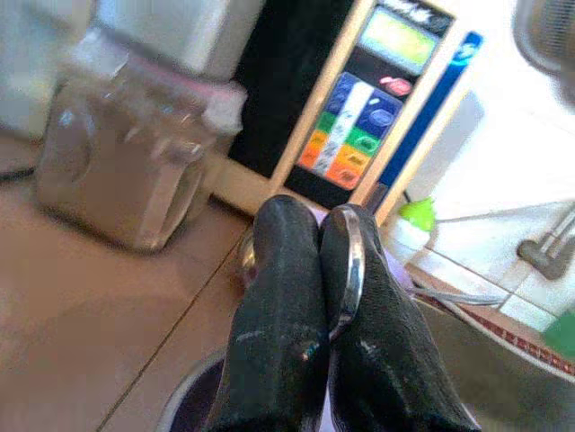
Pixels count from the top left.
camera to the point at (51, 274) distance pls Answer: 23.8 centimeters.
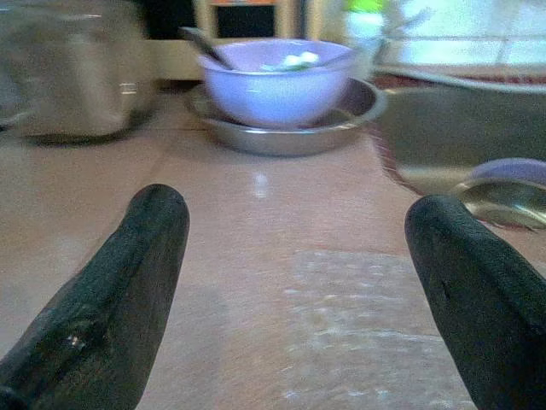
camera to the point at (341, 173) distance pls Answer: 26.5 centimeters.
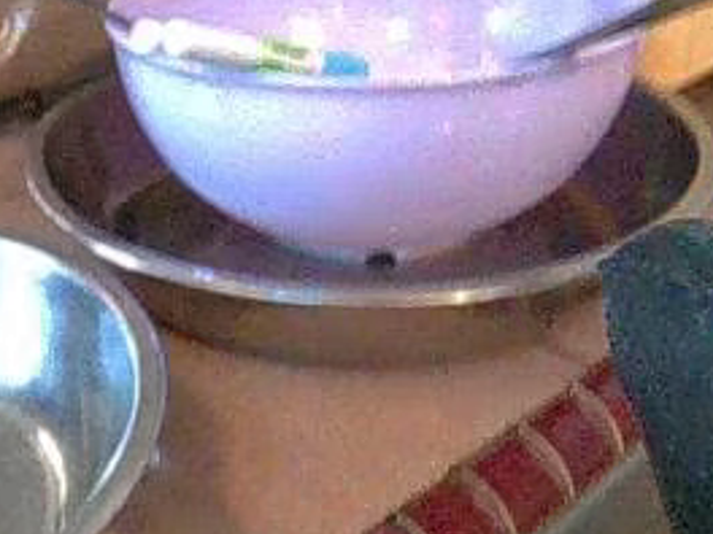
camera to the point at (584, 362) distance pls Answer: 26.2 centimeters.
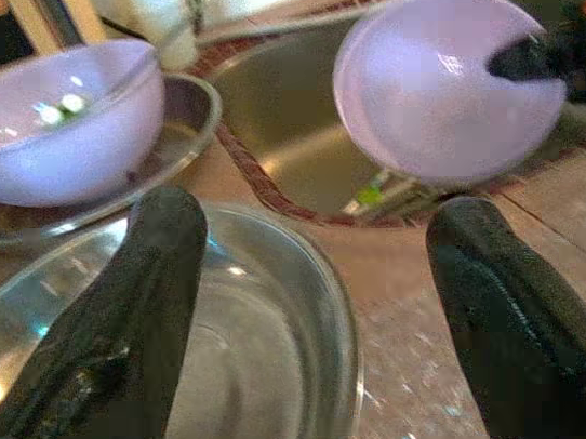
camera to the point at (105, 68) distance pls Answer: 30.2 centimeters.
